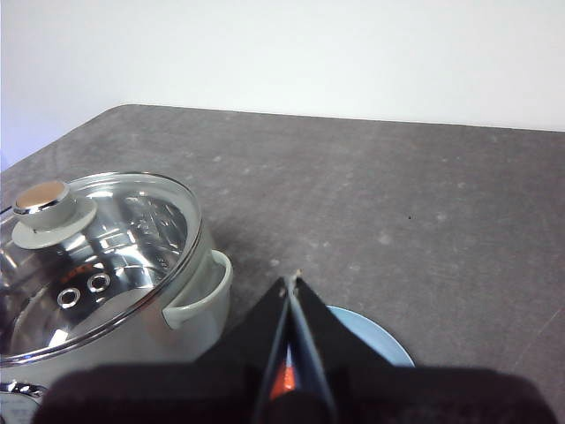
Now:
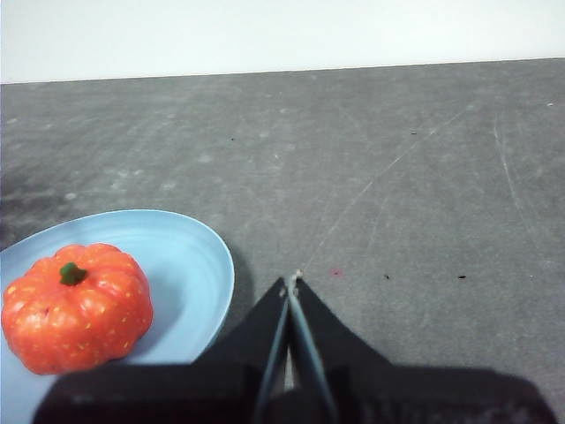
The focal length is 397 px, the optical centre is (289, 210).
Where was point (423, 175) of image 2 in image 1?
out of view
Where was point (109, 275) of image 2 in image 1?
hidden
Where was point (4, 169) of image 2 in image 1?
[219, 218]
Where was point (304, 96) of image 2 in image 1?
[483, 167]
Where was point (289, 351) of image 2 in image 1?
on the gripper
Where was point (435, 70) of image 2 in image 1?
out of view
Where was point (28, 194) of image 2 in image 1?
[241, 253]
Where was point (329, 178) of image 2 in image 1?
[513, 294]
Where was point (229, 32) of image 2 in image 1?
[411, 84]
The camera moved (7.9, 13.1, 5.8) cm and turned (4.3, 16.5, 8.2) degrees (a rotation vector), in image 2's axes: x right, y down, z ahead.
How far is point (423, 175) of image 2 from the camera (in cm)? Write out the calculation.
Same point in image 1: out of view, so can't triangulate
Depth ~ 40.2 cm
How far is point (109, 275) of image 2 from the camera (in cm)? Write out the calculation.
Same point in image 1: hidden, so can't triangulate
Depth ~ 23.2 cm
